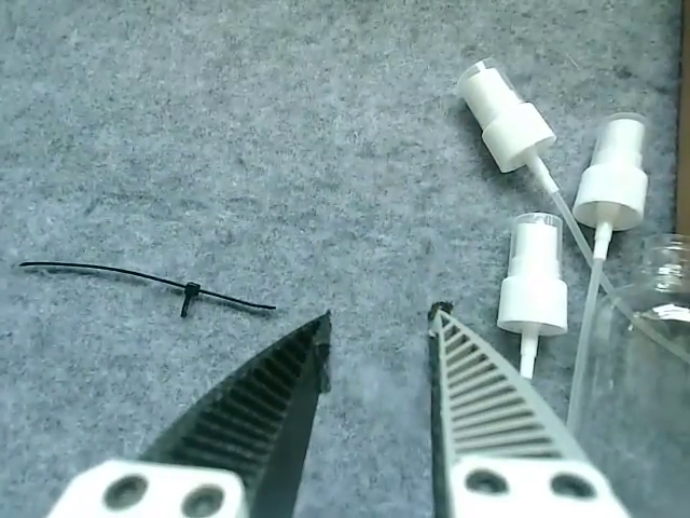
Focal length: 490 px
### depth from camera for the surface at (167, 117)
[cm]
21.9 centimeters or so.

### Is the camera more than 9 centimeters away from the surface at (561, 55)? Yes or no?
yes

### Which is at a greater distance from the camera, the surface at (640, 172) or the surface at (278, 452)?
My answer is the surface at (640, 172).

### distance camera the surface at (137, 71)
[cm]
It's 22.7 centimeters away.

